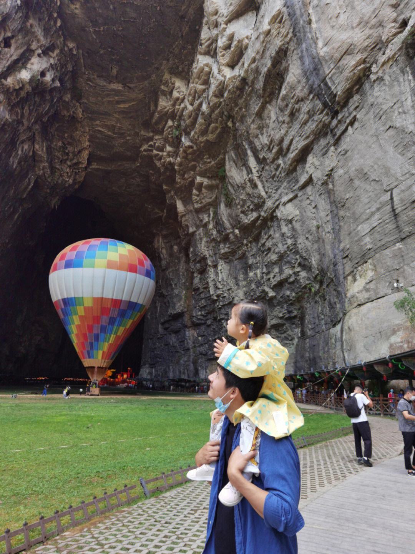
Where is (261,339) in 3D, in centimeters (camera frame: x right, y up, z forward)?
(33, -38, 228)

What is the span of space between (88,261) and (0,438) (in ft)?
74.8

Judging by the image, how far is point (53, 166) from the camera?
4309cm

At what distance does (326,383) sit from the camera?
90.8 ft

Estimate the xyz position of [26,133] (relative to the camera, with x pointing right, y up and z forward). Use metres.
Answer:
(-17.69, 14.06, 36.62)

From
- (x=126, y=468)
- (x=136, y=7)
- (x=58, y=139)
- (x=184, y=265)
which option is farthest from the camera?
(x=184, y=265)

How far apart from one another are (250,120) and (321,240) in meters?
12.9

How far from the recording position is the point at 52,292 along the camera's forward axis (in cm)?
3466

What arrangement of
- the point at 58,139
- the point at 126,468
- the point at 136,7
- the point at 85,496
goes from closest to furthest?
1. the point at 85,496
2. the point at 126,468
3. the point at 136,7
4. the point at 58,139

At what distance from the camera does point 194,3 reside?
35000mm

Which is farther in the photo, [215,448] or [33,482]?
[33,482]

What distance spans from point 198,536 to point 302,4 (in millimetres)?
30131

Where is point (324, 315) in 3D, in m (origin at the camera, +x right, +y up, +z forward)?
(8.20, -2.68, 26.14)

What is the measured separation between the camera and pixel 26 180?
1564 inches

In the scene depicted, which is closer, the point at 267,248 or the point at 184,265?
the point at 267,248

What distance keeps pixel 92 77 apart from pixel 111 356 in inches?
1172

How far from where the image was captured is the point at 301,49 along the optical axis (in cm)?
2541

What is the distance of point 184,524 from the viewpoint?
17.1 feet

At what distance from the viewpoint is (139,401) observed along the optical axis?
25.5 metres

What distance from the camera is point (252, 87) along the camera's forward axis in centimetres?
3052

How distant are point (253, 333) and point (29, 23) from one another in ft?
134

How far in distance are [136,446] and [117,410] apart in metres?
9.00

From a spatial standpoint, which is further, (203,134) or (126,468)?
(203,134)
